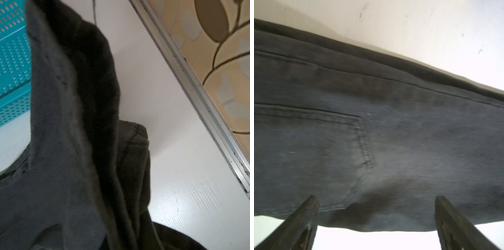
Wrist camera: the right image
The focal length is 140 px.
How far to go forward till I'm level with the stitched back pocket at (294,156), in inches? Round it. 2 in.
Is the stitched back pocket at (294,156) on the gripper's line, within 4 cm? No.
